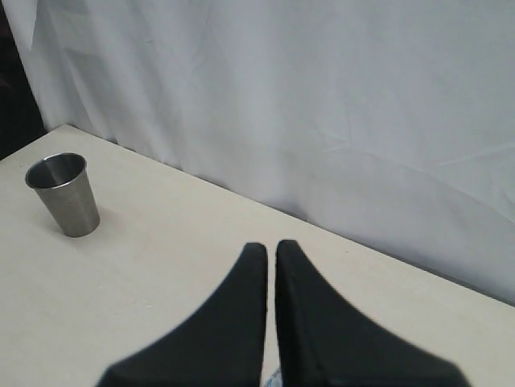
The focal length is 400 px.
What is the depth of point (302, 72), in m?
0.549
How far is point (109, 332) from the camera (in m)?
0.554
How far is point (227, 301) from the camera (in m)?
0.081
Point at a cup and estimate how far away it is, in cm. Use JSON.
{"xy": [63, 194], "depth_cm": 63.1}
